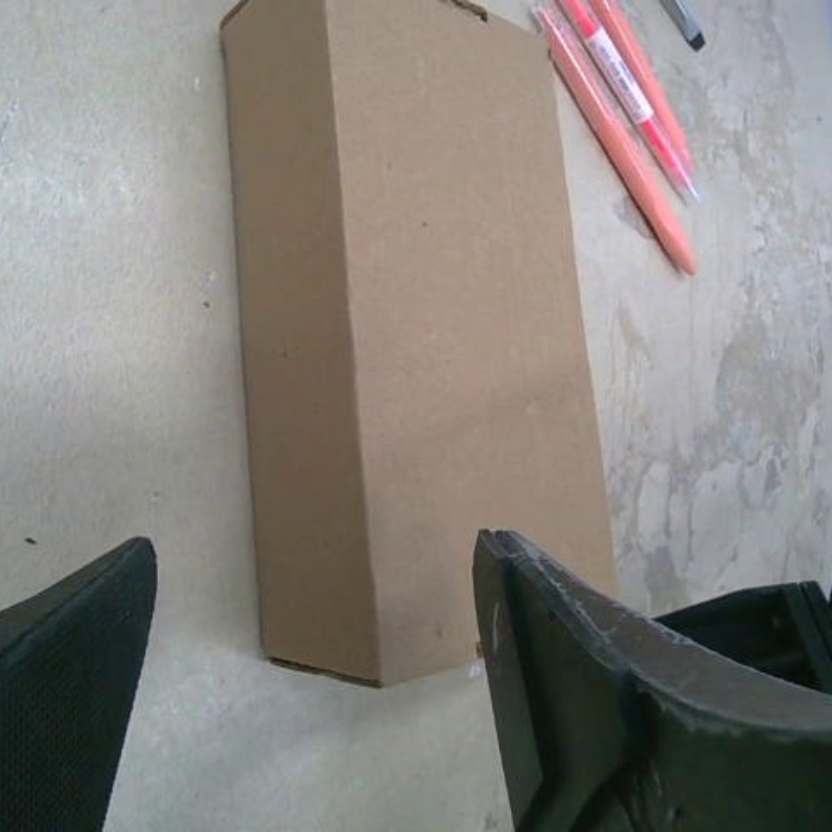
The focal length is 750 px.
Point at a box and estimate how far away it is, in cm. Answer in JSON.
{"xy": [422, 423], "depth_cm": 17.9}
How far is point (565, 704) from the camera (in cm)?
10.4
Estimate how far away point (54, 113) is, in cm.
18.6
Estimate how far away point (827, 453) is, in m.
0.46
